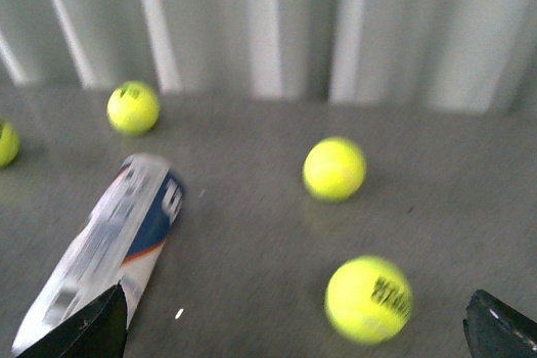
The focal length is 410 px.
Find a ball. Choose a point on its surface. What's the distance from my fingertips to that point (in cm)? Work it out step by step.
Where the fingertips would meet: at (288, 299), depth: about 10.0 cm
Ball: at (368, 304), depth: about 30.9 cm
Forward = object depth - fingertip depth = 30.9 - 10.0 = 20.9 cm
Right of the fingertips: about 7.8 cm
Down from the fingertips: about 5.1 cm
Straight-line distance = sqrt(forward^2 + right^2 + down^2) = sqrt(20.9^2 + 7.8^2 + 5.1^2) = 22.9 cm
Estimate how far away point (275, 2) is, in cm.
54.4
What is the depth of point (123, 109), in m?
0.557
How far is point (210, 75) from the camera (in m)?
0.676
